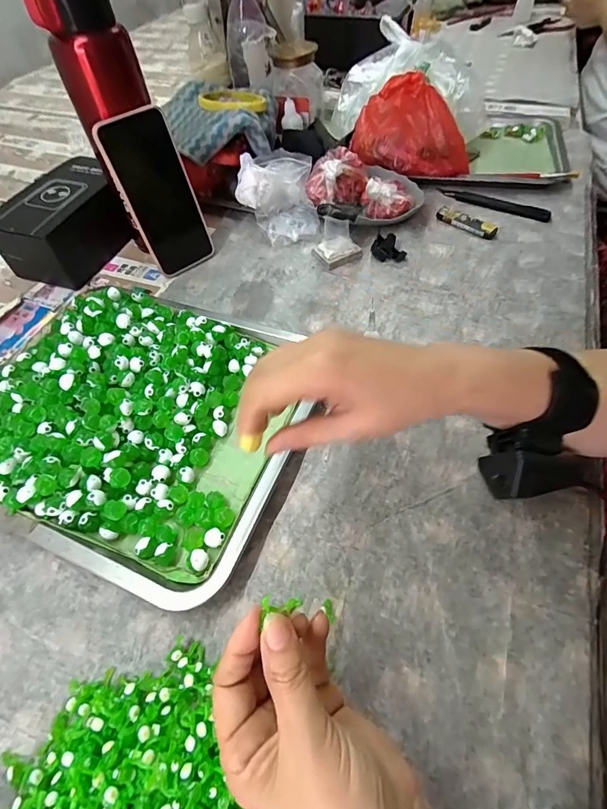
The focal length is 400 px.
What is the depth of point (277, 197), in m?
0.495
